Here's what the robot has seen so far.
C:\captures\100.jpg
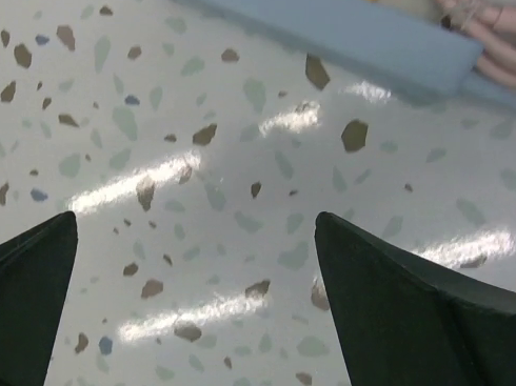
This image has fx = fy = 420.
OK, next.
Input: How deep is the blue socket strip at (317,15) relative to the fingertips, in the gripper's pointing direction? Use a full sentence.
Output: Along the gripper's pointing direction, the blue socket strip at (317,15) lies ahead of the fingertips by 10.3 cm.
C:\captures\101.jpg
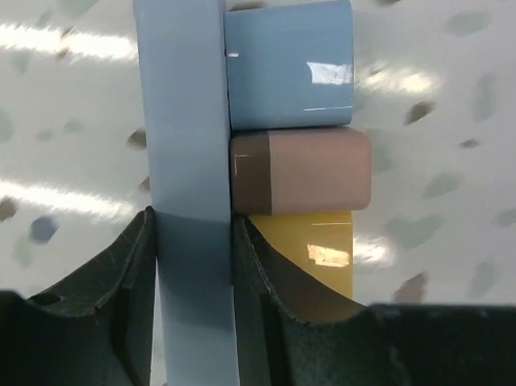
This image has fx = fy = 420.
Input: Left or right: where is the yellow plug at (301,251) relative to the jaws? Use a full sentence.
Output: From the hand's current position, the yellow plug at (301,251) is to the right.
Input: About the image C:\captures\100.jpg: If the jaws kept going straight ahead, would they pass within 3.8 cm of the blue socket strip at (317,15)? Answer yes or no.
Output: no
